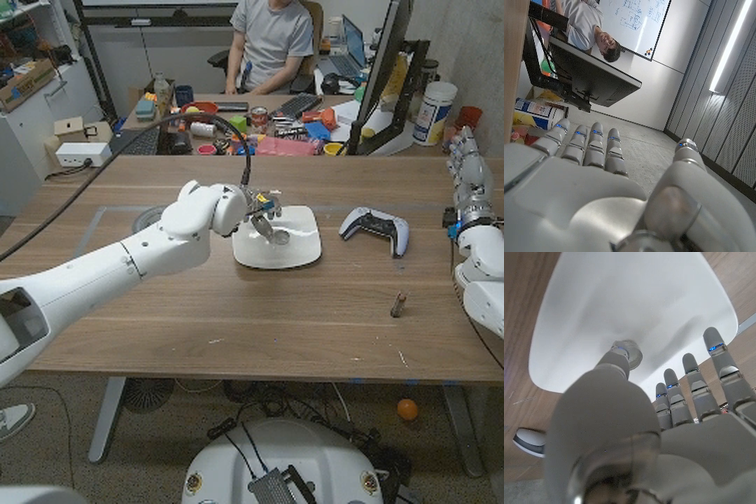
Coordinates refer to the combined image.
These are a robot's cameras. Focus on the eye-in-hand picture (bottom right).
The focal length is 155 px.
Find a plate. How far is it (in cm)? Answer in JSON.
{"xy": [591, 308], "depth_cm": 14.4}
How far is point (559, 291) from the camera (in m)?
0.124
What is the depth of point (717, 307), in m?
0.168
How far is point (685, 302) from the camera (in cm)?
16.0
